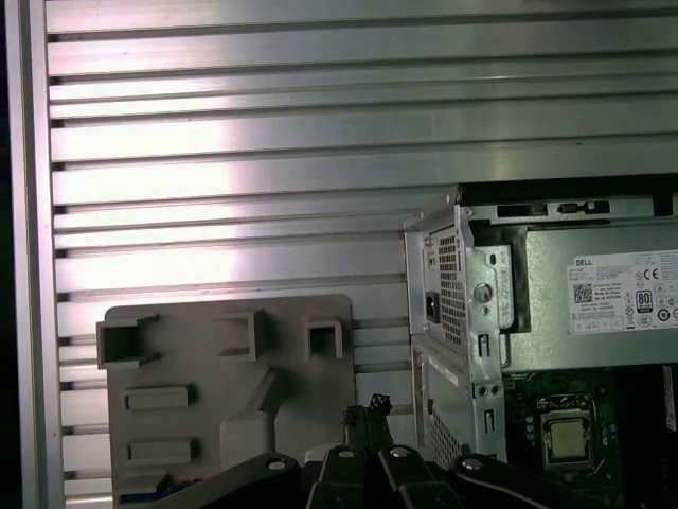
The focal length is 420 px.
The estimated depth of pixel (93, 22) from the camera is 38.4 centimeters.
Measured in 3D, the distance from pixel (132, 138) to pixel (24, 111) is 10.1 centimeters.
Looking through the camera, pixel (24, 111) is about 37.9 centimeters away.
